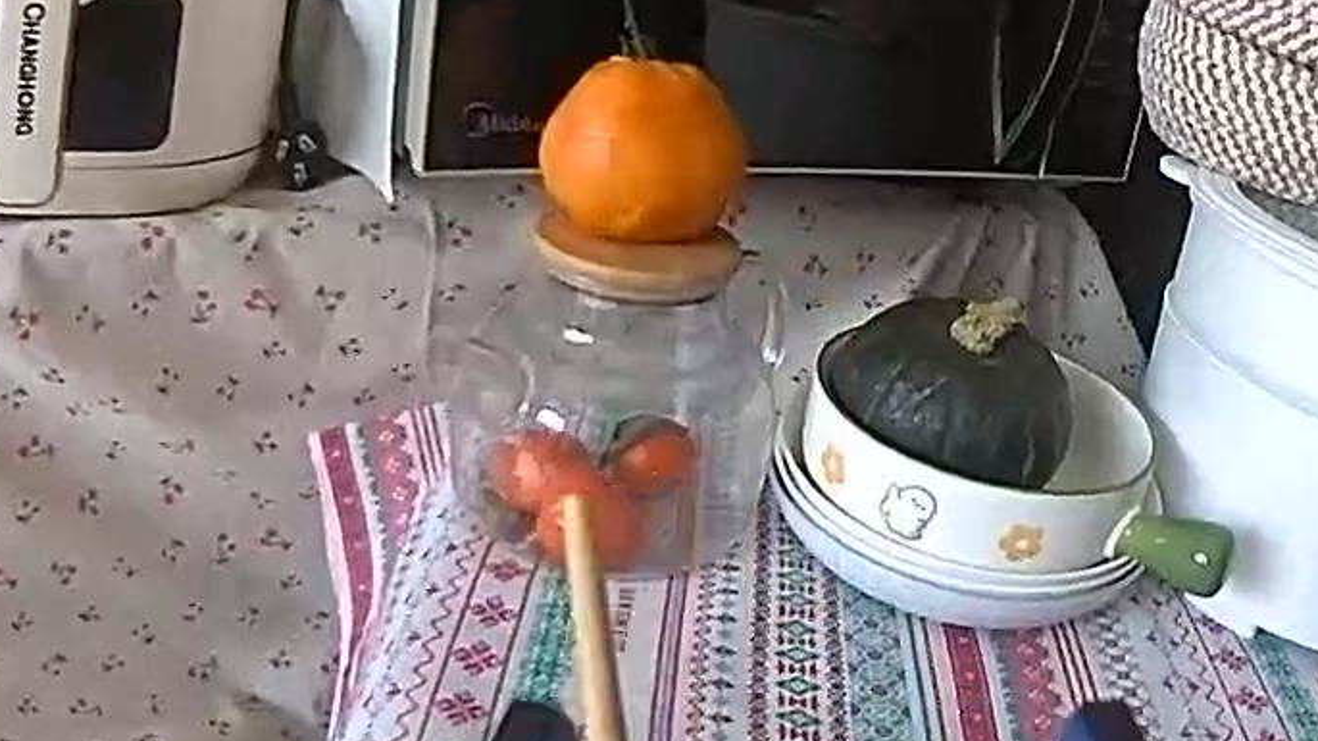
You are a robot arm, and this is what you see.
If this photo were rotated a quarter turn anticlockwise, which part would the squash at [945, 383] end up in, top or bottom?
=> top
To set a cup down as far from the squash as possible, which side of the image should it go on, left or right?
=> left
